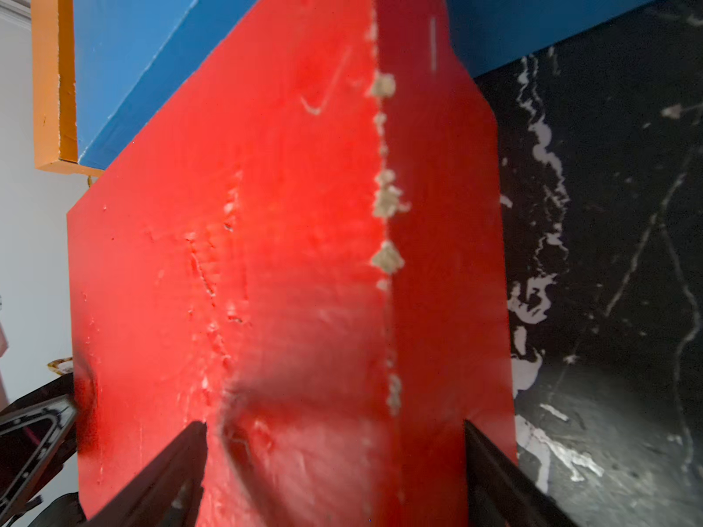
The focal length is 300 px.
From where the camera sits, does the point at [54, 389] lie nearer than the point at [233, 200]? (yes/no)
no

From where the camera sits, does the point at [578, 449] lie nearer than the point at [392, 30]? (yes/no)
no

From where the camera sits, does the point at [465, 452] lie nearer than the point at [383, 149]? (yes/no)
no

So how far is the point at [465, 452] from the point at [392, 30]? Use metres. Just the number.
0.106

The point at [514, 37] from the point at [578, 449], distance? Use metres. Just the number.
0.167

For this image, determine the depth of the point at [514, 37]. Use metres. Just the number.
0.131

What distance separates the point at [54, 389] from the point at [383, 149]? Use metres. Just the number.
0.317

